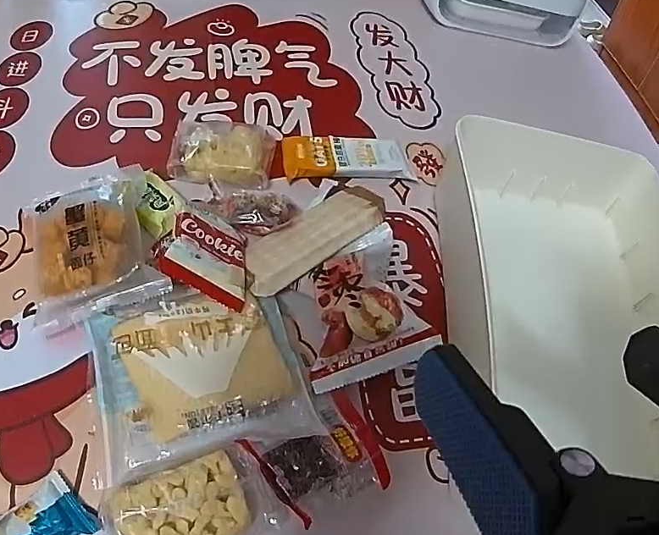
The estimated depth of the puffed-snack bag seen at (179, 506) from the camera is 29 cm.
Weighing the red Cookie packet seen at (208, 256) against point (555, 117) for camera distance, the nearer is the red Cookie packet seen at (208, 256).
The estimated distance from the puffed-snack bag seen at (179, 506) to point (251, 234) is 22 cm.
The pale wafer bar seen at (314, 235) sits 39 cm from the camera.
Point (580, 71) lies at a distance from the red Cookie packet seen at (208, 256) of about 64 cm.
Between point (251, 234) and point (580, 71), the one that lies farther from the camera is point (580, 71).
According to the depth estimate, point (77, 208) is 35 cm from the camera.
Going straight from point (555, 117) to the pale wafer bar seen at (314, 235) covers 41 cm.
